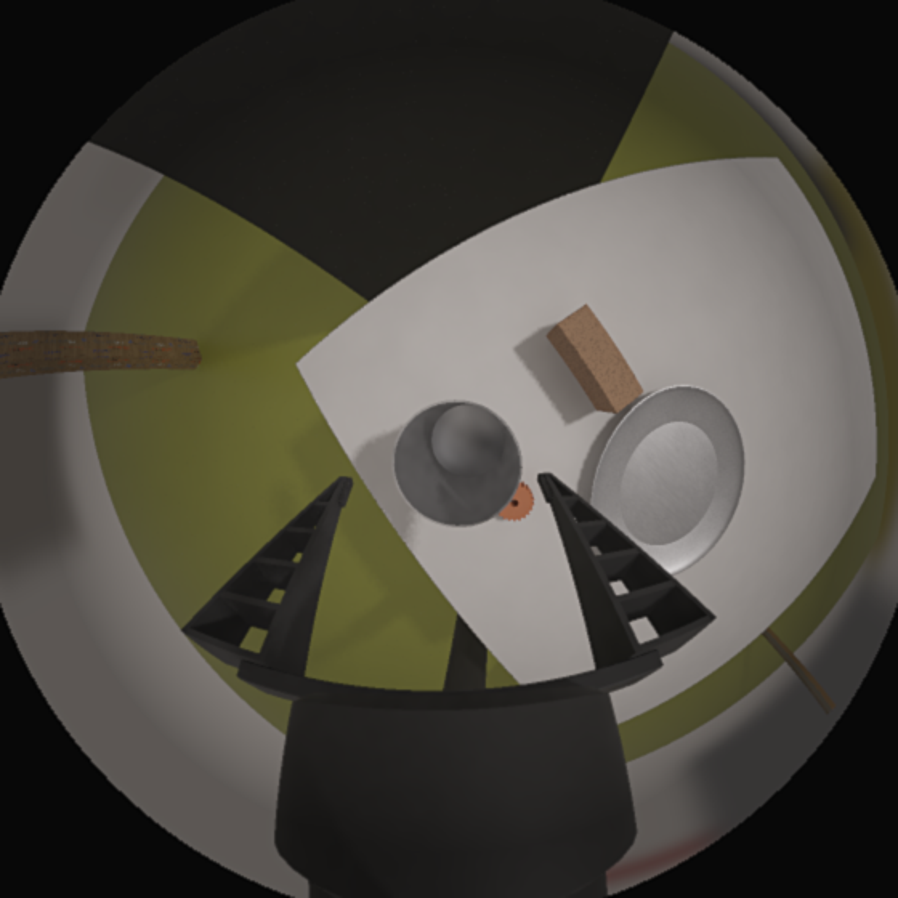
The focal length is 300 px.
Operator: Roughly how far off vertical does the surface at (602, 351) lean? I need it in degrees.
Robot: about 90°
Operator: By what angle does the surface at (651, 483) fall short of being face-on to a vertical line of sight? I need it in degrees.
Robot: about 0°
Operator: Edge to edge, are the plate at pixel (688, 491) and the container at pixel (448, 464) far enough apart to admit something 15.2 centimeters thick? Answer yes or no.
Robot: no
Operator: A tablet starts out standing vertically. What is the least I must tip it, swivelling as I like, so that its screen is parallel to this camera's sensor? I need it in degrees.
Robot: about 77°
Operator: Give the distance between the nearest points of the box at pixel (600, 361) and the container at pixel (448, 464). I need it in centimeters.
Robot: about 7.6 centimeters
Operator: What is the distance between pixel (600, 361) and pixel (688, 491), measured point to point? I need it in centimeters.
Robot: about 18.4 centimeters
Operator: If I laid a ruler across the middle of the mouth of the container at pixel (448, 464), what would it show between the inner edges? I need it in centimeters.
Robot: about 7.2 centimeters
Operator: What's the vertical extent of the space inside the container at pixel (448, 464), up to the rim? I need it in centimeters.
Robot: about 9.7 centimeters
